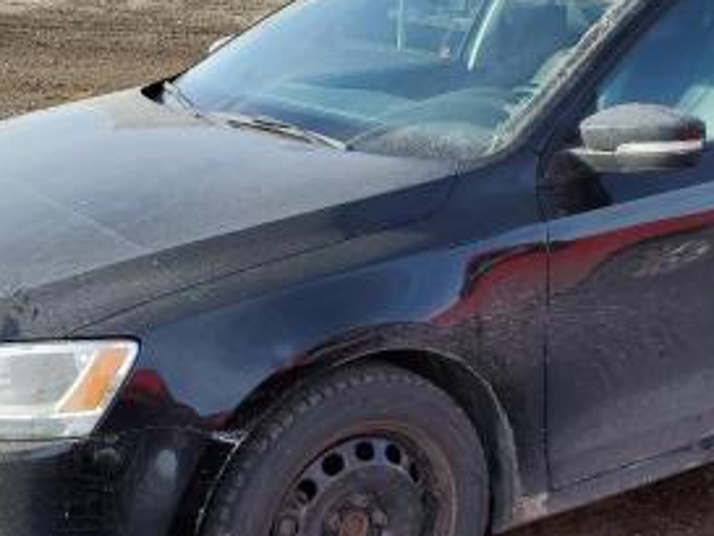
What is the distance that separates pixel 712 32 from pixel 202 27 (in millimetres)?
14376

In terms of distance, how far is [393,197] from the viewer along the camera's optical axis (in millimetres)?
3066

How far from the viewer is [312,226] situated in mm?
2963

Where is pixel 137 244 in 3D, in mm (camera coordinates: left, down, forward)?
(457, -49, 2931)

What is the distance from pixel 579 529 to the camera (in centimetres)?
383

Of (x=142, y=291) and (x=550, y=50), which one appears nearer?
(x=142, y=291)

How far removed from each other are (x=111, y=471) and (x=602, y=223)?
1.28 m

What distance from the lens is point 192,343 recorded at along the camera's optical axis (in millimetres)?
2733

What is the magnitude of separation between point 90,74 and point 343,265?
10.3 m

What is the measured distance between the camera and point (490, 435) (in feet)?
10.4

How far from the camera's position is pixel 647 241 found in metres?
3.30

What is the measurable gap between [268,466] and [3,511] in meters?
0.51

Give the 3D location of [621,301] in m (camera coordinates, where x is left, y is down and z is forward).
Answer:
(-0.63, 0.08, 3.28)

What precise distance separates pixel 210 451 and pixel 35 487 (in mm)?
336

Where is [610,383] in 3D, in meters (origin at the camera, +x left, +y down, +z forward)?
(-0.61, 0.28, 3.30)

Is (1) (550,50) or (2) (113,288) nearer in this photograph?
(2) (113,288)

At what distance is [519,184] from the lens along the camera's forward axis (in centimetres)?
315

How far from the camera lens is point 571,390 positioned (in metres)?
3.24

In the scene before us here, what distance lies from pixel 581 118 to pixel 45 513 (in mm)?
1522

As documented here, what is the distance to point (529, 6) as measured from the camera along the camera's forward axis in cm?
368
